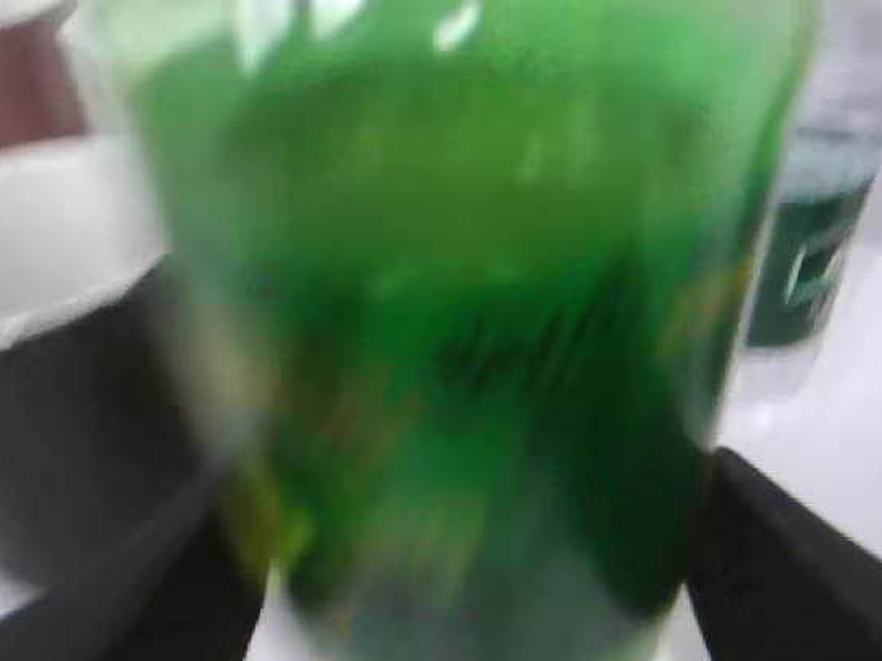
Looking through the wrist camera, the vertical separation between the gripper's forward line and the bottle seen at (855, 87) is 55 millimeters up.
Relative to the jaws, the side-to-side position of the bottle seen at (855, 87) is 82 millimeters right.
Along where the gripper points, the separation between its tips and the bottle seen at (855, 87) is 75 millimeters.
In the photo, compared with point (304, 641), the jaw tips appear higher.
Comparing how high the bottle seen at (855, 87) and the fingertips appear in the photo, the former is higher.
